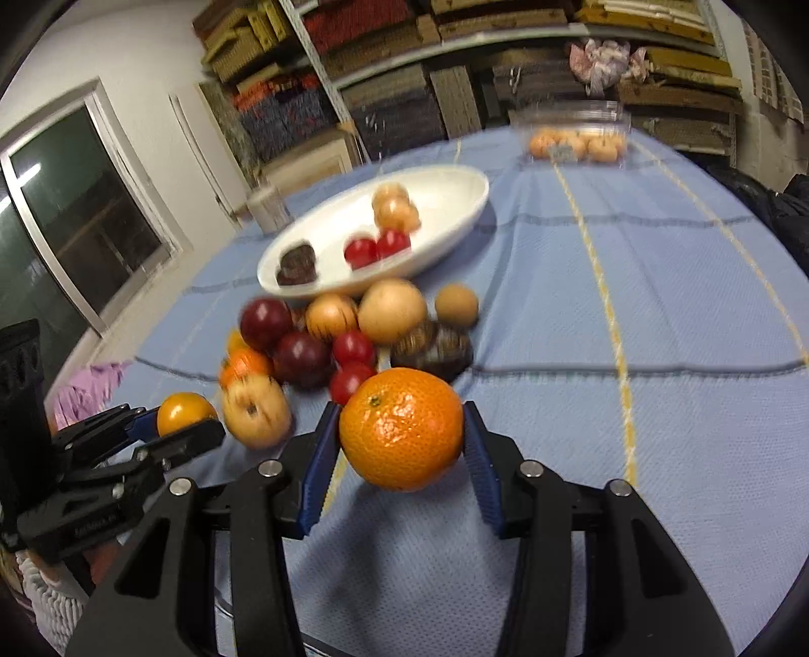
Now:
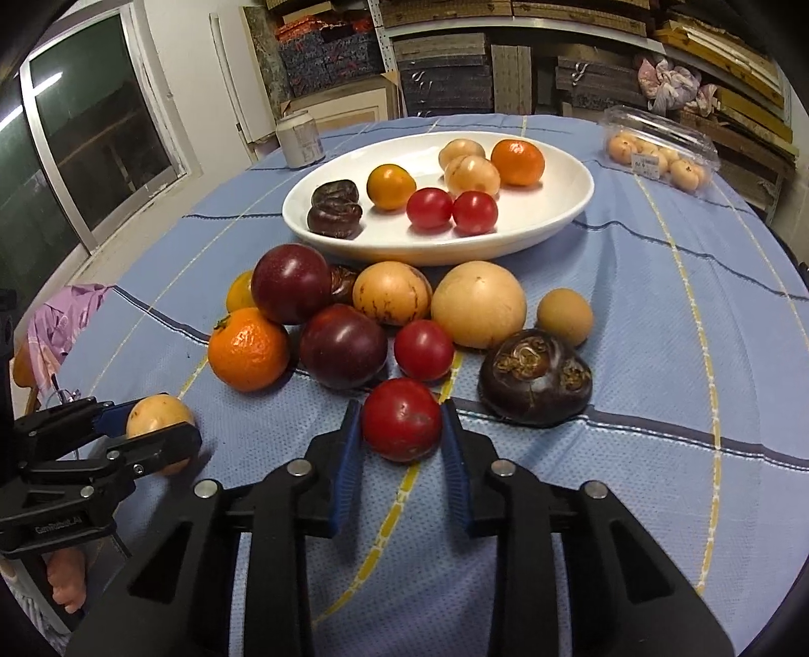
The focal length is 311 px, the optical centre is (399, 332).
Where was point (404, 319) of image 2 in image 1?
[341, 335]
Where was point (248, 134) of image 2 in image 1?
[228, 204]
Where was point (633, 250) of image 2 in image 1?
[536, 234]
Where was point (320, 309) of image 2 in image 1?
[284, 338]
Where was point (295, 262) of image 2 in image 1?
[266, 310]
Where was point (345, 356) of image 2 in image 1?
[298, 365]
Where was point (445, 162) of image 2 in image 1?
[375, 208]
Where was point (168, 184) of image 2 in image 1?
[162, 262]
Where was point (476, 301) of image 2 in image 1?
[380, 309]
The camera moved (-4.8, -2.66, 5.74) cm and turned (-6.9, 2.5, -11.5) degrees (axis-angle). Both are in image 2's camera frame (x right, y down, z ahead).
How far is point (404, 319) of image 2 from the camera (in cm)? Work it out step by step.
In image 1: (341, 335)
Lens distortion: small
Without the rotation = (341, 335) rotated by (6.9, -2.5, 11.5) degrees = (331, 284)
Disparity in x = 331 - 404 = -73 px
Pixels from centre = 331 - 399 = -68 px
Depth = (focal length · move right - pixels from centre · move ahead) / disparity = (311 · (-4.8) - (-68) · 5.74) / (-73) = (-1492.8 - (-390.32)) / (-73) = -1102.48 / (-73) = 15.1 cm
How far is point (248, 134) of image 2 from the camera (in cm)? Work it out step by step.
In image 1: (228, 204)
Lens distortion: too large to triangulate
Depth ≈ 116.9 cm
